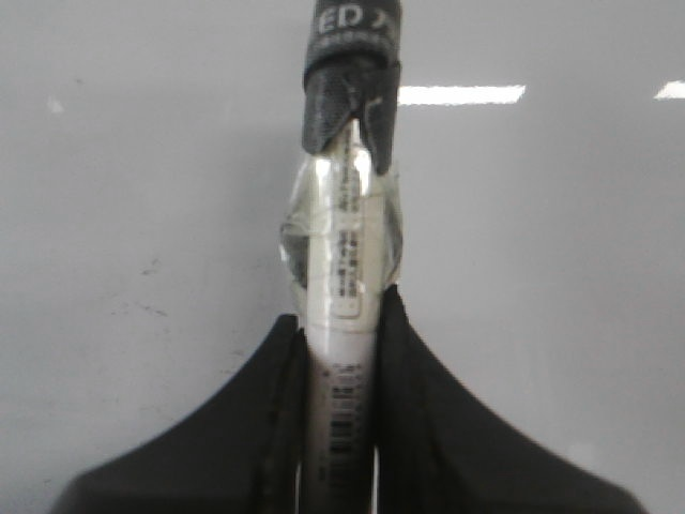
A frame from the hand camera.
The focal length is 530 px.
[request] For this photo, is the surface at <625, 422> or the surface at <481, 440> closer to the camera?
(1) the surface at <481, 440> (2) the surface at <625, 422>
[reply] 1
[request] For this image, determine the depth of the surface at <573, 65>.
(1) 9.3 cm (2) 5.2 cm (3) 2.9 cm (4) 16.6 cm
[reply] 4
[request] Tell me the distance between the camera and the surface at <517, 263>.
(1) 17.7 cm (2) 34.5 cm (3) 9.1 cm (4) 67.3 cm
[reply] 1
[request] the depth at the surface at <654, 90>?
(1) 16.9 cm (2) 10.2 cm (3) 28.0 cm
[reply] 1
